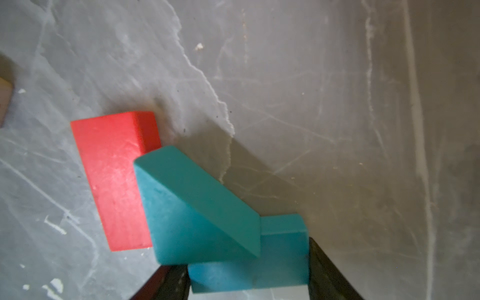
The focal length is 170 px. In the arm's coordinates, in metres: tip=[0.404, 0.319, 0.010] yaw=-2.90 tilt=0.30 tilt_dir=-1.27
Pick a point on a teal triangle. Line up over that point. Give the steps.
Teal triangle: pixel (191, 208)
Spot straight below the gripper: (242, 245)
Error right in the image ≈ -0.019 m
Error up in the image ≈ 0.036 m
Image right, in the arm's axes = (cos(yaw), sin(yaw)) = (cos(-2.90), sin(-2.90)) = (-0.971, -0.239)
Image up, in the arm's axes = (-sin(yaw), cos(yaw)) = (0.239, -0.971)
Move = error right · image right + error up · image up = -0.019 · (-0.971, -0.239) + 0.036 · (0.239, -0.971) = (0.027, -0.030) m
Target = tip + move = (0.404, 0.319) + (0.027, -0.030) = (0.431, 0.289) m
Distance to move = √(0.027² + (-0.030)²) = 0.040 m
Lined up before the move (within 0.02 m)? 0.040 ≥ 0.02, so no
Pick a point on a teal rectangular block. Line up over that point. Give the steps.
Teal rectangular block: pixel (283, 249)
Spot straight below the gripper: (242, 245)
Error right in the image ≈ 0.018 m
Error up in the image ≈ 0.013 m (measured parallel to the ground, though from here the point appears below the landing spot)
Image right, in the arm's axes = (cos(yaw), sin(yaw)) = (cos(-2.90), sin(-2.90)) = (-0.971, -0.239)
Image up, in the arm's axes = (-sin(yaw), cos(yaw)) = (0.239, -0.971)
Move = error right · image right + error up · image up = 0.018 · (-0.971, -0.239) + 0.013 · (0.239, -0.971) = (-0.014, -0.017) m
Target = tip + move = (0.404, 0.319) + (-0.014, -0.017) = (0.390, 0.302) m
Distance to move = √((-0.014)² + (-0.017)²) = 0.022 m
Lined up before the move (within 0.02 m)? 0.022 ≥ 0.02, so no
